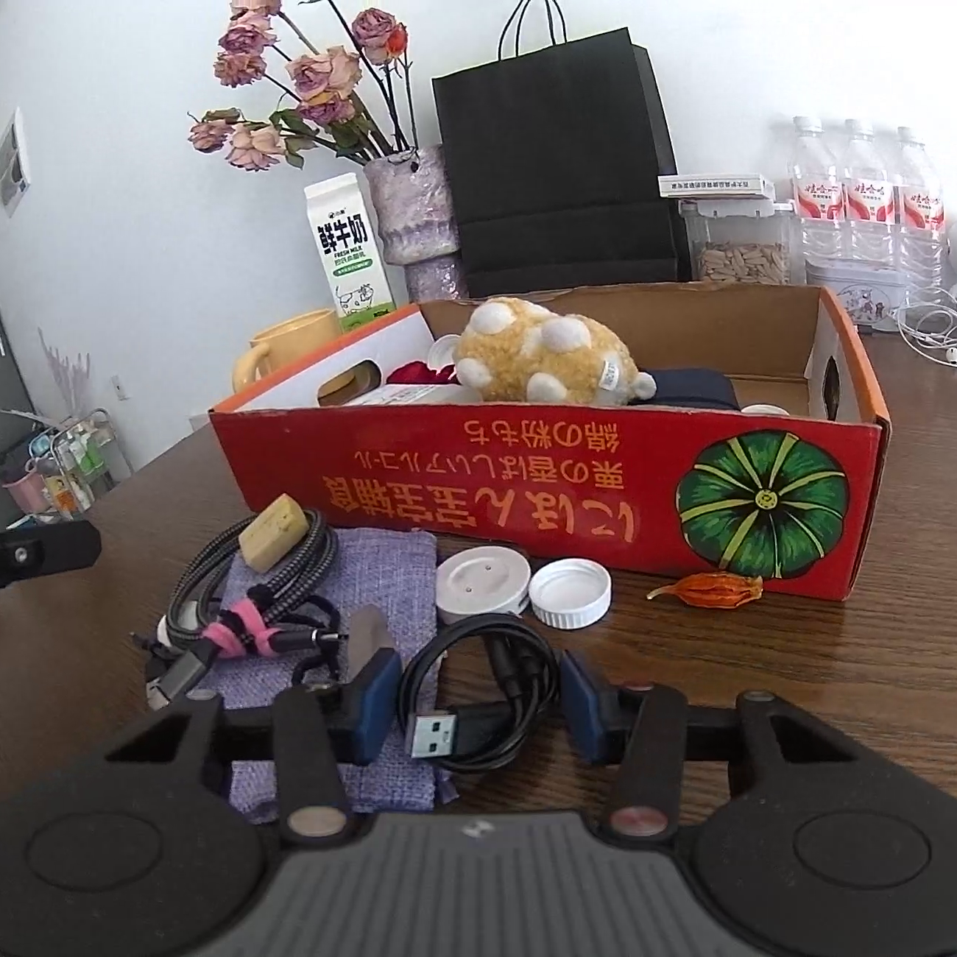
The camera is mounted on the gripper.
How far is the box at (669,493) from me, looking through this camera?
Depth: 6.9 in.
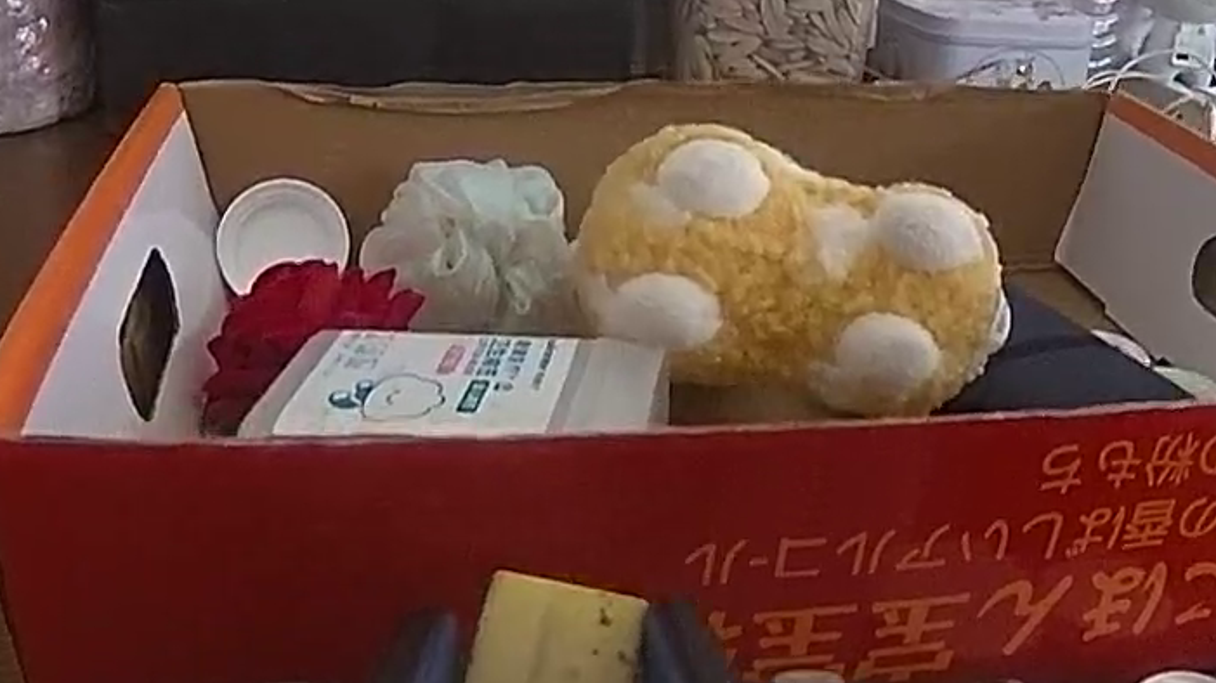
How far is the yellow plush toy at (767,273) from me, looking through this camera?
Depth: 11.3 in.
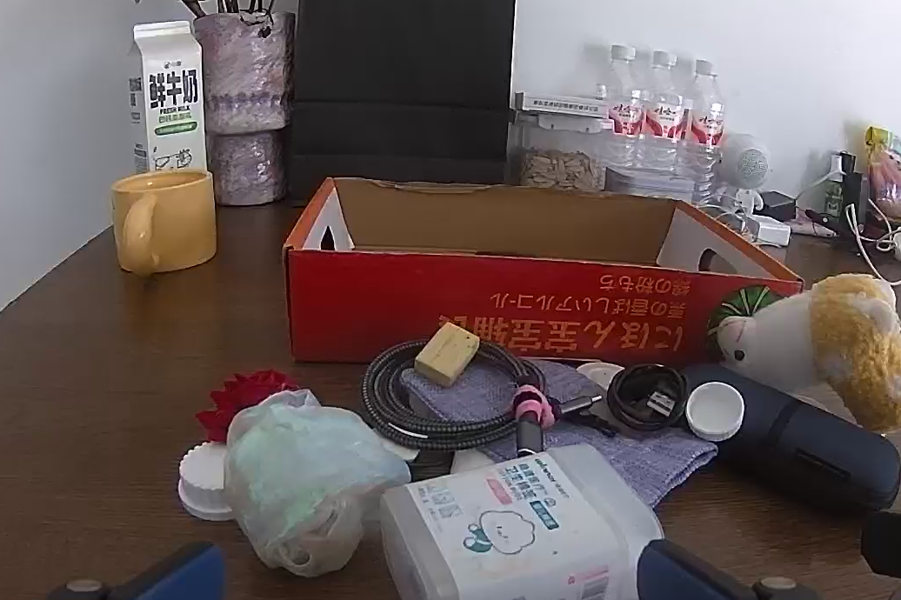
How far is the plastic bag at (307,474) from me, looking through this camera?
Depth: 8.5 in.
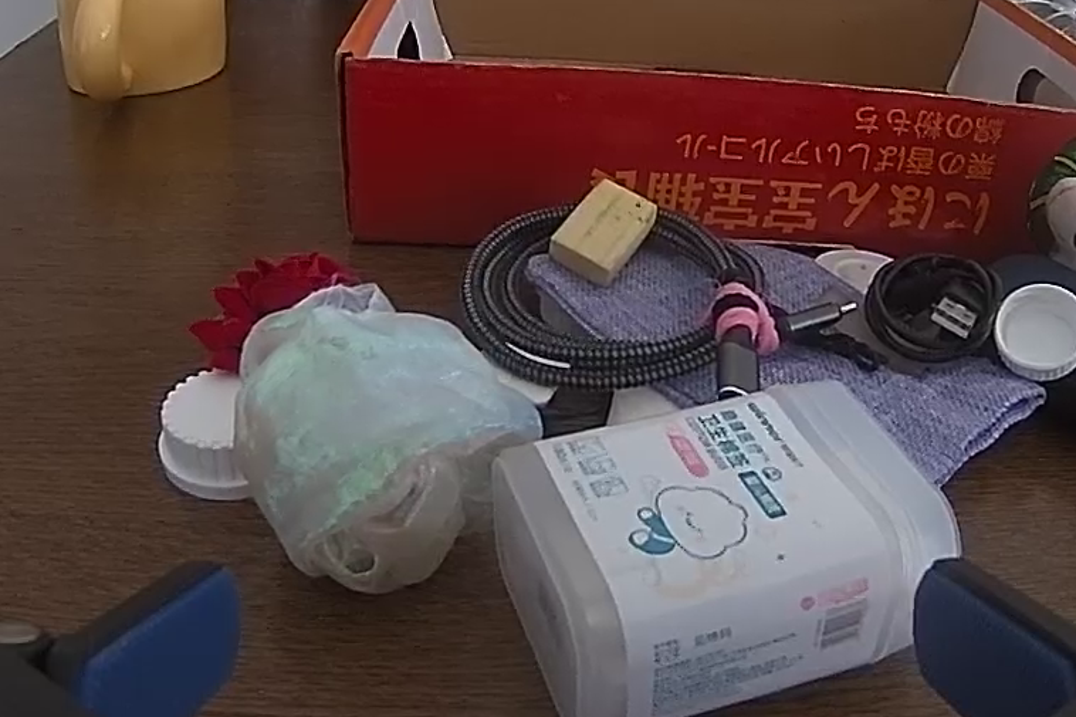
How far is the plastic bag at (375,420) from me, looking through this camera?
Depth: 8.4 in.
